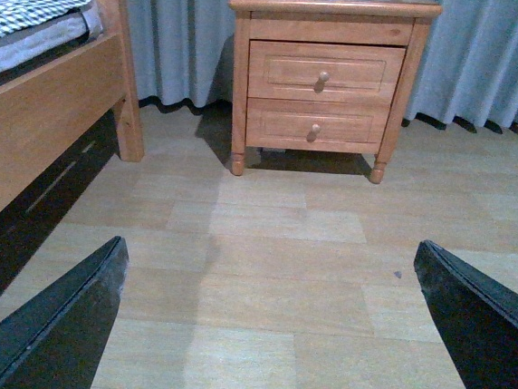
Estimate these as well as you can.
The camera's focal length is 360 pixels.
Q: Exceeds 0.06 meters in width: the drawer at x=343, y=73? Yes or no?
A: yes
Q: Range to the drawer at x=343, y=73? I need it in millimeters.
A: 877 millimeters
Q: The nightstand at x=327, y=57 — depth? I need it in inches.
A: 33.9 inches
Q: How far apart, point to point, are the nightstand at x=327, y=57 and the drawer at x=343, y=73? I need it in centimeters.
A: 5.8 centimeters
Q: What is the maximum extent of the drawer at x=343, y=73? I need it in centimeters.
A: 36.1 centimeters
